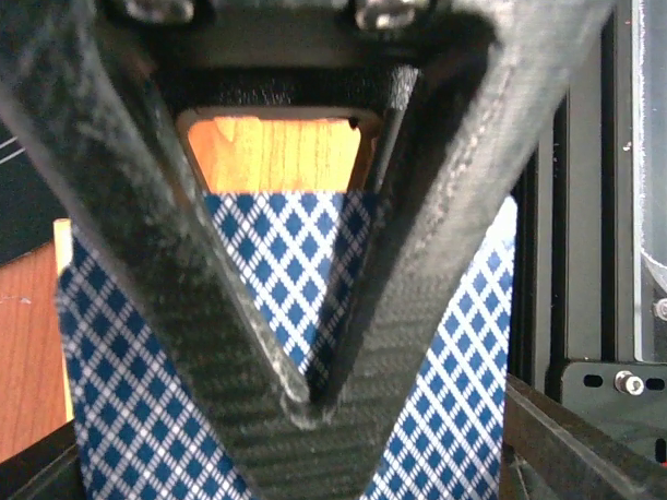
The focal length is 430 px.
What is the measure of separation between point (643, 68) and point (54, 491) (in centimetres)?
32.4

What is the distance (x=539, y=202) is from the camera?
0.24 meters

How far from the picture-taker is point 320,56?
53 millimetres

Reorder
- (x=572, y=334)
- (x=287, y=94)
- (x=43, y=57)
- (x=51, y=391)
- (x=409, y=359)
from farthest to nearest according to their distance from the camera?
(x=572, y=334) > (x=51, y=391) > (x=287, y=94) > (x=409, y=359) > (x=43, y=57)

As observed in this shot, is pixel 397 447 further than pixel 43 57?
Yes

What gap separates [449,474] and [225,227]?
0.05 meters

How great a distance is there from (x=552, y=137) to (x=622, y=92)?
0.171 feet

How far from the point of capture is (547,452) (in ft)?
0.21

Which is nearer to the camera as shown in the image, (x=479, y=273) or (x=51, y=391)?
(x=479, y=273)

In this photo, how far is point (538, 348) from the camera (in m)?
0.23

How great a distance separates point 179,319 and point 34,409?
0.670 feet

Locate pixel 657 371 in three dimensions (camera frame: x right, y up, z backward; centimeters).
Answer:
(17.4, -6.5, -23.0)

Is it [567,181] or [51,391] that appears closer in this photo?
[51,391]

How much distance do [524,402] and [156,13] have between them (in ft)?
0.26

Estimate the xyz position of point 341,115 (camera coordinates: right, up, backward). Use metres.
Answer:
(0.001, 0.026, -0.084)

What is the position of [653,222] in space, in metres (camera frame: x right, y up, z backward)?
(0.180, 0.016, -0.242)

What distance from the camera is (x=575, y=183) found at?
241 mm

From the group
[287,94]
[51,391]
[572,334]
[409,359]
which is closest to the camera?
[409,359]

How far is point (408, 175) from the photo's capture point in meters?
0.05

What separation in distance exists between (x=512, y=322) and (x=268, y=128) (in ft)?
0.56

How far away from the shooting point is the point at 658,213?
0.796 ft

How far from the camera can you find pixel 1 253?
19.8 centimetres

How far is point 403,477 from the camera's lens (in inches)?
2.56
